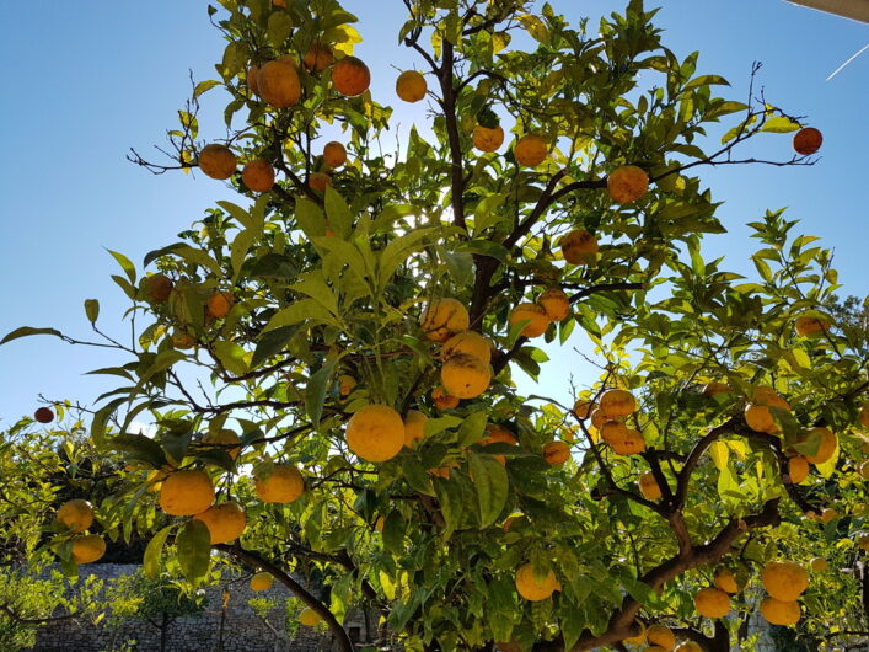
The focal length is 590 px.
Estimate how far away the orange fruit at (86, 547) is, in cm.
97.3
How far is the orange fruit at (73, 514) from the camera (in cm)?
99.8
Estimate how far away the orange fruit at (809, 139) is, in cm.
133.3
